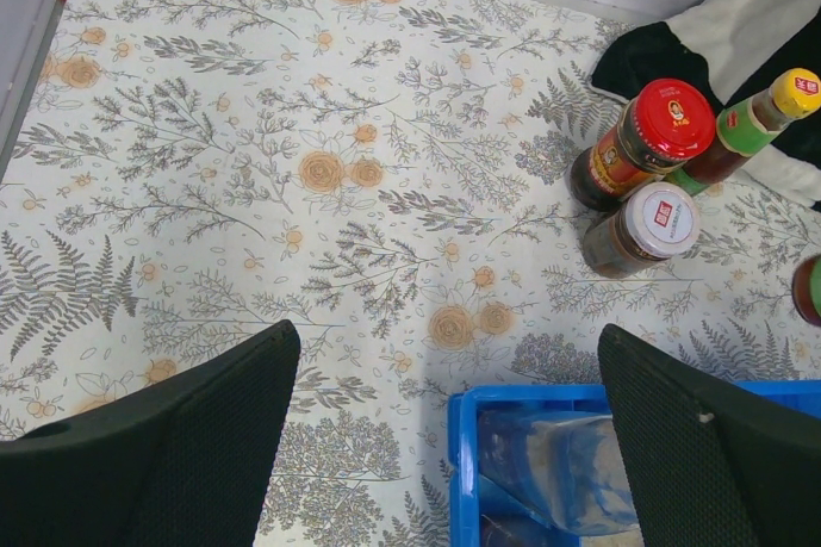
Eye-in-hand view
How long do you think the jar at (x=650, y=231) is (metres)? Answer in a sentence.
Based on the photo, the length of the jar at (x=650, y=231) is estimated at 0.106 m.

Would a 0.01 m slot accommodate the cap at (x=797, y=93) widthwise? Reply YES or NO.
NO

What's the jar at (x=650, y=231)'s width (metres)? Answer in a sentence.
The real width of the jar at (x=650, y=231) is roughly 0.057 m.

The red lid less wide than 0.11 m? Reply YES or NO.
YES

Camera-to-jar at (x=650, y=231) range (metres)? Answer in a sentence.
Relative to the camera, the jar at (x=650, y=231) sits at a depth of 0.402 m.

